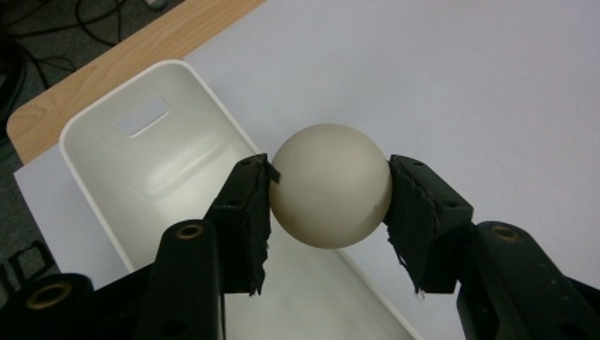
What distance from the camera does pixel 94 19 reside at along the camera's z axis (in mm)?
1253

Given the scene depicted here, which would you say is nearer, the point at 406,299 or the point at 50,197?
the point at 406,299

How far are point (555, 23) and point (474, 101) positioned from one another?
12.9 centimetres

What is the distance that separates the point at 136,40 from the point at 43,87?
110.2 cm

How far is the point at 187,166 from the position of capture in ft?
0.922

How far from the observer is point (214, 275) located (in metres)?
0.058

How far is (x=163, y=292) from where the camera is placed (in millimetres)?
54

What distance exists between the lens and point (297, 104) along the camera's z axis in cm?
29.6

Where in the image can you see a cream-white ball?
(330, 186)

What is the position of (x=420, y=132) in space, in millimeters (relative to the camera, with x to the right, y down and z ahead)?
(110, -34, 276)

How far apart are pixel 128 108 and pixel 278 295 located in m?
0.177

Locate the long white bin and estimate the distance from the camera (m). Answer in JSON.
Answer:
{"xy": [106, 173], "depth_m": 0.226}

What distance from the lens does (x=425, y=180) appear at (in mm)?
84

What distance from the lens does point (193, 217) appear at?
26.6cm

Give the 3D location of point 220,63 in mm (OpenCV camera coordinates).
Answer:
(-82, -112, 320)

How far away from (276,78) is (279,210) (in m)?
0.237

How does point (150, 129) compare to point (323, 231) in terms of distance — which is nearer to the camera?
point (323, 231)

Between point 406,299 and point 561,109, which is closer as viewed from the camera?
point 406,299

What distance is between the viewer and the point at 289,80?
306 millimetres
